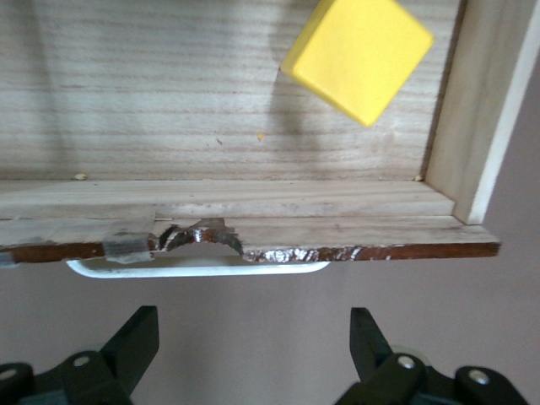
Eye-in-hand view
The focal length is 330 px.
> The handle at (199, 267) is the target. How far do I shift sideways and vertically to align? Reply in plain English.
In the wrist camera view, aligning the jaws with the handle at (199, 267) takes a move of 3.7 cm left and 1.8 cm up.
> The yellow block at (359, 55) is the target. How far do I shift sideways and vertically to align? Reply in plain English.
In the wrist camera view, aligning the jaws with the yellow block at (359, 55) takes a move of 5.0 cm right and 13.2 cm up.
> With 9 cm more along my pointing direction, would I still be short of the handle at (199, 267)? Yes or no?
no
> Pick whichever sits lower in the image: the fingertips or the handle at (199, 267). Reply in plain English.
The fingertips are lower in the image.
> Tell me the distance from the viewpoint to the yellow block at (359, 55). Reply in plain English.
Seen from the camera, the yellow block at (359, 55) lies at a depth of 14.9 cm.
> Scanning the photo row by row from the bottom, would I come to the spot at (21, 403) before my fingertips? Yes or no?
Yes.
